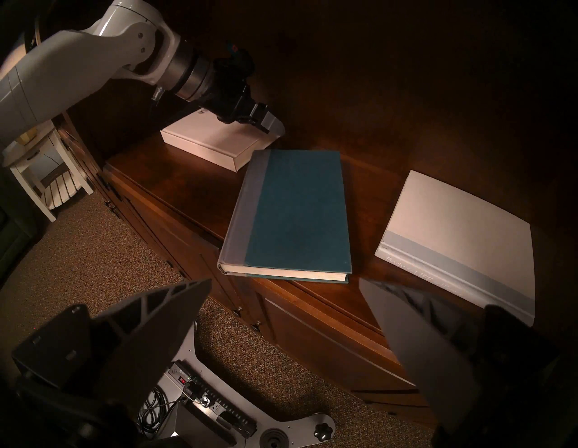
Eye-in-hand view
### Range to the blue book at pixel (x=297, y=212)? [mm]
306mm.

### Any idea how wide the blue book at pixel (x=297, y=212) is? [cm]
16.0cm.

